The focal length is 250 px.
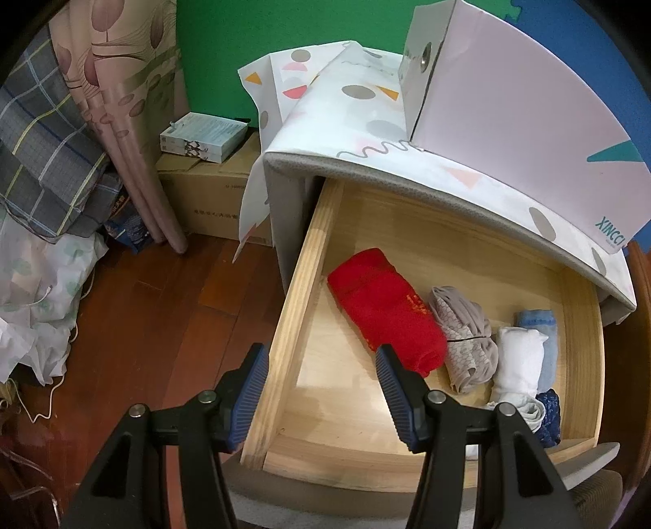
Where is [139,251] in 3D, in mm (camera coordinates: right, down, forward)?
(-556, -86, 615)

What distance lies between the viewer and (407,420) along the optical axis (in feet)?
0.226

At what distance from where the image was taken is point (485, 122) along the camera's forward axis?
0.112 meters

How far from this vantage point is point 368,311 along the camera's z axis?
0.207 m

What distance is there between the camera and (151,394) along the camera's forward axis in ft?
1.497

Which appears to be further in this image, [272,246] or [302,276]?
[272,246]

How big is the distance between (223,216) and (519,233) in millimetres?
570

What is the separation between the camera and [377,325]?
199mm

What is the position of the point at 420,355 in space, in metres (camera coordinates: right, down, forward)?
(0.076, 0.057, 0.173)

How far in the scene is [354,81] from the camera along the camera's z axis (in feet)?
0.638

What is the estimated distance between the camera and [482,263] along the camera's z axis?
10.96 inches

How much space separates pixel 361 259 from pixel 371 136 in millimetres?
111

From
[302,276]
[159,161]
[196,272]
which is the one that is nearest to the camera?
[302,276]

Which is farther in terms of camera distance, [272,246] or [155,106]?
[272,246]

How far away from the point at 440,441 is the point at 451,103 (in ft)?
0.562

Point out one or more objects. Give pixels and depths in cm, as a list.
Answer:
- open wooden drawer (293, 309): 16.4 cm

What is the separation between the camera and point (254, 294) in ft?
1.912

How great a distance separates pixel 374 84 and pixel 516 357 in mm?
313
